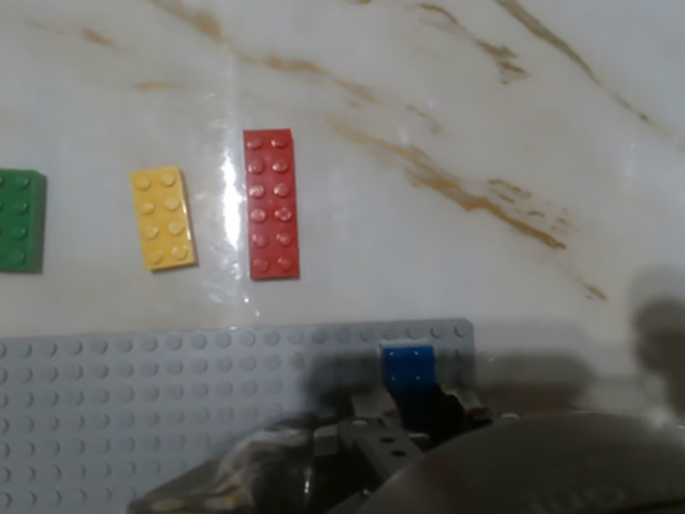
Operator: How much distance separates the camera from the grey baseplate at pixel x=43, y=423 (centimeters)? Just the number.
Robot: 20.9
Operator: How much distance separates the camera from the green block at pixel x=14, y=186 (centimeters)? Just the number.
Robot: 20.7
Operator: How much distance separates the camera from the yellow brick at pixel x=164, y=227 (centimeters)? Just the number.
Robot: 20.9
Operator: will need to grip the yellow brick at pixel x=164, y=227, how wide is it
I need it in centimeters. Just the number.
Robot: 1.7
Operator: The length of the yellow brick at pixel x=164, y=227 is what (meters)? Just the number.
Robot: 0.033
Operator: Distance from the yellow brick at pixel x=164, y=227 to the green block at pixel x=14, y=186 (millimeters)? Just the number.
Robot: 49
